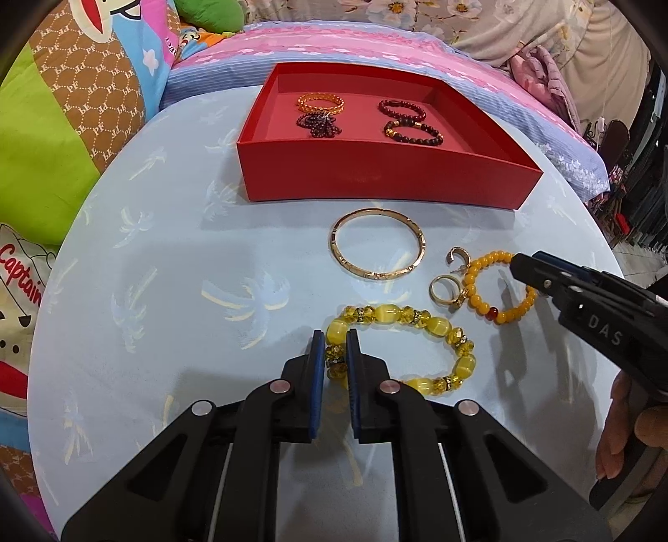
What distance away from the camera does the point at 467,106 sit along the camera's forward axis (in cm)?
23.8

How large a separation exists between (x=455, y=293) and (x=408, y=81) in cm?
32.0

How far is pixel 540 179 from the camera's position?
0.246 m

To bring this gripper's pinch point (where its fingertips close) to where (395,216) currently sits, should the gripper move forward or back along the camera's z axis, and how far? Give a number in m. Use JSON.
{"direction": "forward", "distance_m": 0.043}

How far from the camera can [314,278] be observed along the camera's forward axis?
0.476 ft

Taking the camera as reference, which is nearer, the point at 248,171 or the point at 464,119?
the point at 248,171

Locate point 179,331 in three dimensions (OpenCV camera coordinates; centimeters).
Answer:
(-8.6, 3.3, 12.1)

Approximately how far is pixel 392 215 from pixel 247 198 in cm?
10.5

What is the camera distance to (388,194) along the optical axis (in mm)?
177

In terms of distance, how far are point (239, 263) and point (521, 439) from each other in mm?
204

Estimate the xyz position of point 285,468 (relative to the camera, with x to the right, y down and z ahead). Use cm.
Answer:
(-2.3, 9.2, 9.2)

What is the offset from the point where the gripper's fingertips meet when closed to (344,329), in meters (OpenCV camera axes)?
(0.005, -0.005, -0.003)

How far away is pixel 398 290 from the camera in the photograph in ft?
0.478

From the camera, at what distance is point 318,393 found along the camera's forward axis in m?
0.080

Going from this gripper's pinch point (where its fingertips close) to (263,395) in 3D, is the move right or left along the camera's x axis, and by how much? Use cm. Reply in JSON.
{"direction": "left", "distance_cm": 2.1}

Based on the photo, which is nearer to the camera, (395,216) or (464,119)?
(395,216)

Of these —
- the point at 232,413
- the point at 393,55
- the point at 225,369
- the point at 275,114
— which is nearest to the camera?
the point at 232,413

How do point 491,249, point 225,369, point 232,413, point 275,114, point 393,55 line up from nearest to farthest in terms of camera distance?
1. point 232,413
2. point 225,369
3. point 491,249
4. point 275,114
5. point 393,55

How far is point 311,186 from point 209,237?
0.076 m

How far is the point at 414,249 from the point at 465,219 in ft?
0.201

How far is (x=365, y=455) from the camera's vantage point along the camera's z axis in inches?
3.85

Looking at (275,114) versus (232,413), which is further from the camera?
(275,114)

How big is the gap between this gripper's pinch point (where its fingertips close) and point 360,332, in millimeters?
14

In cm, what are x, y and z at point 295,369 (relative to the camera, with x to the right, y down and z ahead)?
(-1.4, 3.6, 8.9)

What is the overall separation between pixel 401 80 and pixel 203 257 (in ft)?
1.137

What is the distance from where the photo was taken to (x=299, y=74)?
0.887ft

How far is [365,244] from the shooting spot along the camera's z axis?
161 mm
